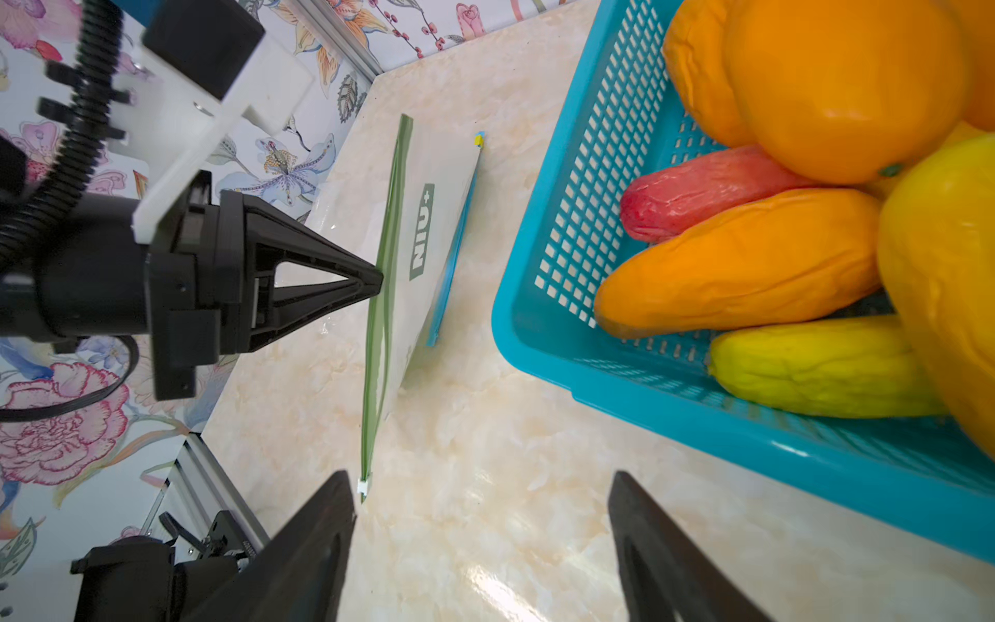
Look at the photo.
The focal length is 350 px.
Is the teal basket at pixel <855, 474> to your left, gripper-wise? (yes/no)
No.

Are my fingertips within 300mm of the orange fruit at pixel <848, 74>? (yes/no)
Yes.

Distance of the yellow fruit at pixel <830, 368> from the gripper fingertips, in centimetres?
18.0cm.

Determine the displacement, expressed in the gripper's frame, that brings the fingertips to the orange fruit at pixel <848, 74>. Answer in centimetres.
15.5cm right, 10.1cm up, 11.3cm forward.

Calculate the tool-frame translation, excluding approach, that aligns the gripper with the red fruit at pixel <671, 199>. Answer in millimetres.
122mm right, 39mm up.

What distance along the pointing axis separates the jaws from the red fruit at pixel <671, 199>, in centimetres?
17.3cm.

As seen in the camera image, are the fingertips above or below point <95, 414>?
Below.

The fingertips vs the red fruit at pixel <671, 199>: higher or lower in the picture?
Lower.

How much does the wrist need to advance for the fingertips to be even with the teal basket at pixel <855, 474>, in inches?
0.6in.

